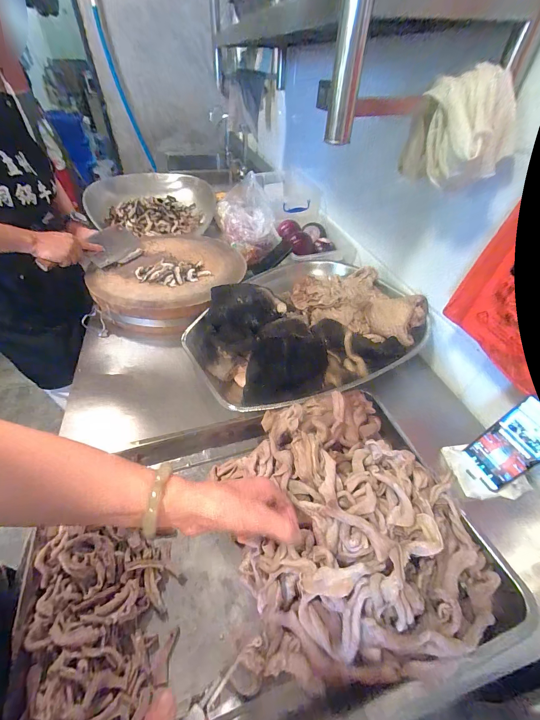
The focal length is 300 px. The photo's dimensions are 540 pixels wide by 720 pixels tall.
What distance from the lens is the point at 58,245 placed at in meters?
0.743

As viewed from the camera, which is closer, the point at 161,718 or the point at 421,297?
the point at 161,718

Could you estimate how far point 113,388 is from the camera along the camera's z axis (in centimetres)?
68.1

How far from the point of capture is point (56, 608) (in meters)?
0.356

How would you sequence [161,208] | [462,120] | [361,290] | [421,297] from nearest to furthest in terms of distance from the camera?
[462,120], [421,297], [361,290], [161,208]

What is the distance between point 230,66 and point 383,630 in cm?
196.2

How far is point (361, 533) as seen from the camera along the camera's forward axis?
1.158 feet

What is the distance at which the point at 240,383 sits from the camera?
2.083ft

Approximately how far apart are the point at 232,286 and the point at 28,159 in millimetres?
604

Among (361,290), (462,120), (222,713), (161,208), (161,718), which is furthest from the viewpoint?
(161,208)

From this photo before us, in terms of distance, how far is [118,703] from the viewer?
30.5 cm

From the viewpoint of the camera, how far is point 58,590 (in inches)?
14.42

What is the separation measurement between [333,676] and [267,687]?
0.076 meters

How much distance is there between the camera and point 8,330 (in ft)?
2.552

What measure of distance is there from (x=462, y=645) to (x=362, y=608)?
4.02 inches

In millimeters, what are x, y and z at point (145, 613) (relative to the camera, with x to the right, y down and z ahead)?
(-156, 318, 375)

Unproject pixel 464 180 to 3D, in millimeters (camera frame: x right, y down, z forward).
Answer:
(303, -279, 465)

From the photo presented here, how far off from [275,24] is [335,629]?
92.9 centimetres

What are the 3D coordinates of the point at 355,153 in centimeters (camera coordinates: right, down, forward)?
(31.9, -76.6, 110.9)

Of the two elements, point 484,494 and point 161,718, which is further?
point 484,494

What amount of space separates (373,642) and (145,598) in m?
0.278

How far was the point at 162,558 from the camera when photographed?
0.421 metres

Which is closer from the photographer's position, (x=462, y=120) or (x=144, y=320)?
(x=462, y=120)
